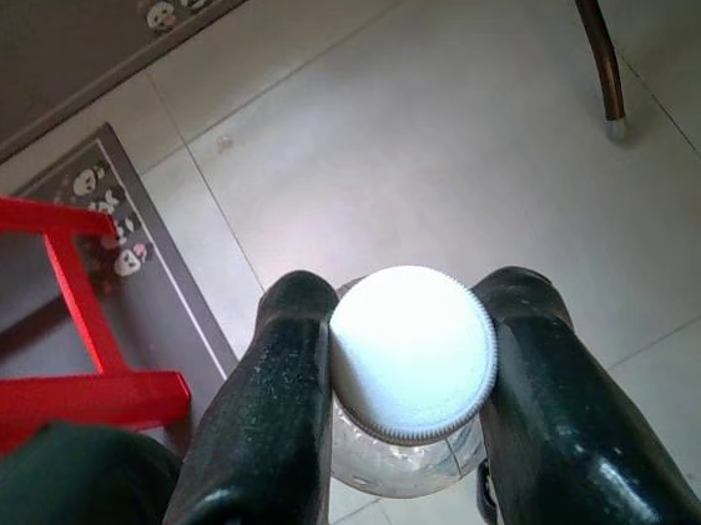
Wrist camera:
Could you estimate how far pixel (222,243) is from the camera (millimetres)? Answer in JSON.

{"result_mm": 750}

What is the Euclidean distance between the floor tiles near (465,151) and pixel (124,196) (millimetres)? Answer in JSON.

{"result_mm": 530}

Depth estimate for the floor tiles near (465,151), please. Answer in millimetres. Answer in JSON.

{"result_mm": 686}

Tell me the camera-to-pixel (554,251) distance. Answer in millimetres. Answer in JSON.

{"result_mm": 642}

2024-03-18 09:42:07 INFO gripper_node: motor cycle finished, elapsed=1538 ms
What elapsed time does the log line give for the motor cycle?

1538 ms

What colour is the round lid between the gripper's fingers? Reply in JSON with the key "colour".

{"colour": "white"}

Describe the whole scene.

Two black gripper fingers are on either side of a clear container with a round white lid, seen from above. Below is a pale tiled floor, with a red piece of furniture on a grey mat with cartoon panda faces at the left. A brown furniture leg with a pale tip stands at the upper right.

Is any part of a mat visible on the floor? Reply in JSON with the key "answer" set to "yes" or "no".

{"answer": "yes"}

